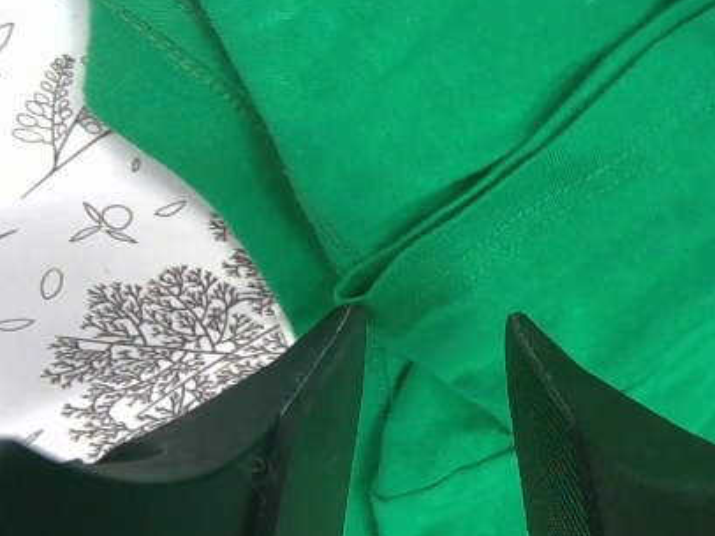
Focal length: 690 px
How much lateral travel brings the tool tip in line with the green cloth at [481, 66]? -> 11 mm to the right
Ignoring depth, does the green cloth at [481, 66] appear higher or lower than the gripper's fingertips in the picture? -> higher
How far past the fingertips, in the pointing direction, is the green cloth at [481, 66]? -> 36 mm
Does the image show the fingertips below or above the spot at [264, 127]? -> below
